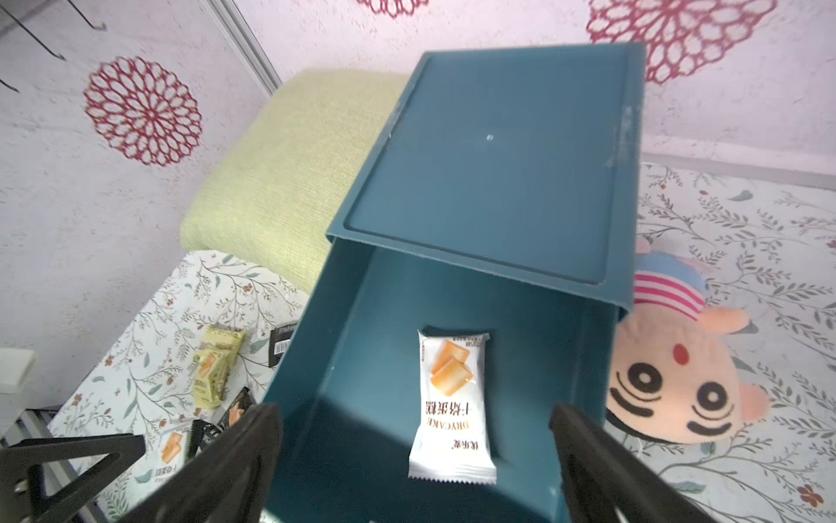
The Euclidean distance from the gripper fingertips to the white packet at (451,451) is 11 centimetres.
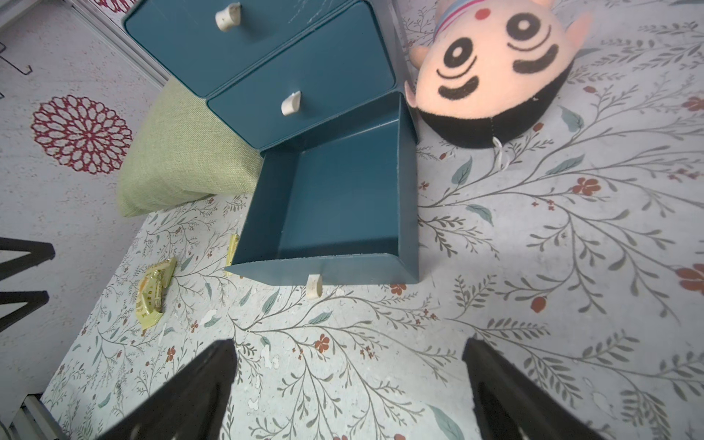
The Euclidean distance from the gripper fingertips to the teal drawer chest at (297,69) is 22 centimetres.
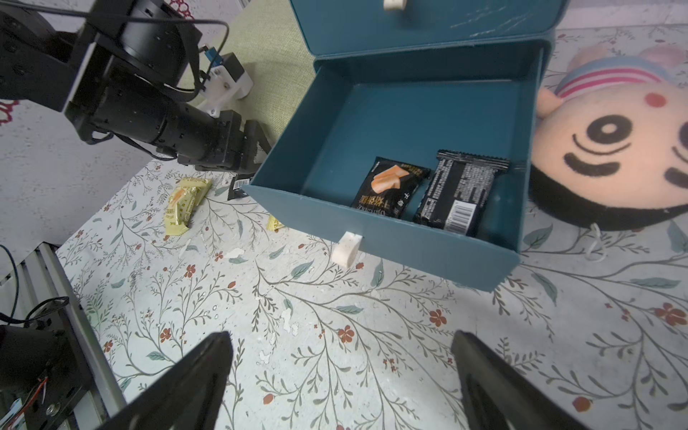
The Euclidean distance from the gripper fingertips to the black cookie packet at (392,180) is 14 centimetres.
